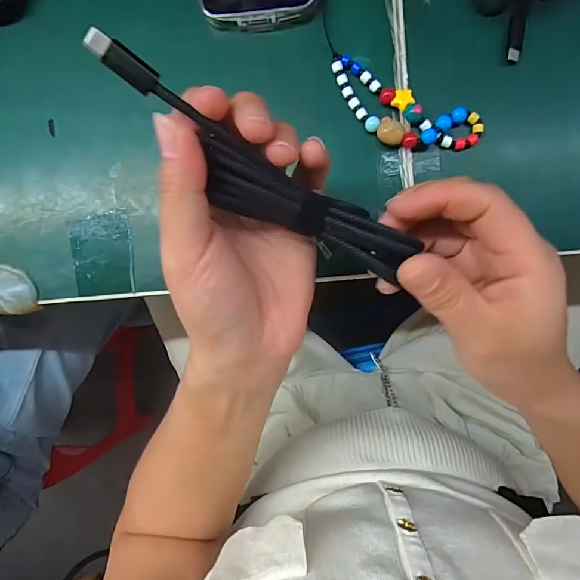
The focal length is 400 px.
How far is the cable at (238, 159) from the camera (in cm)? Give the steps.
Opposite edges: (83, 38), (413, 256)
Actual size ≈ 16.4 cm
Size in the image = sqrt((413 - 83)^2 + (256 - 38)^2) = 396 px
Distance = focal length * actual size / size in the image = 400 * 16.4 / 396 = 16.6 cm
